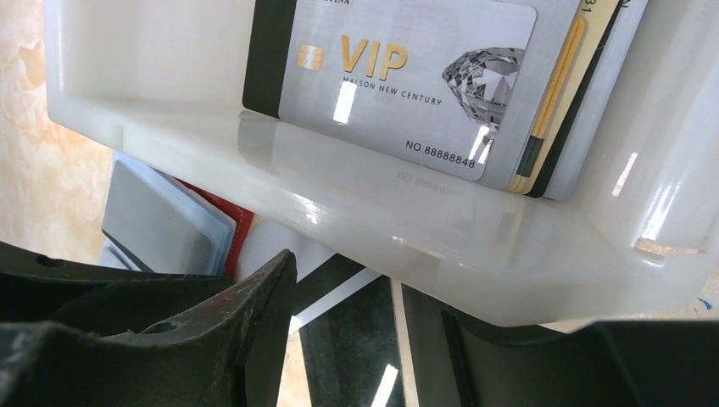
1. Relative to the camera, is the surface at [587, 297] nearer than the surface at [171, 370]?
no
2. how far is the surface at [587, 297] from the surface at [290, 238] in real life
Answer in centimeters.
13.0
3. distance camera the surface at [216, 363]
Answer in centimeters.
6.6
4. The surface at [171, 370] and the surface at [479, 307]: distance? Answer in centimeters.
5.9
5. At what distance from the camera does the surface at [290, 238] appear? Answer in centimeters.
17.8
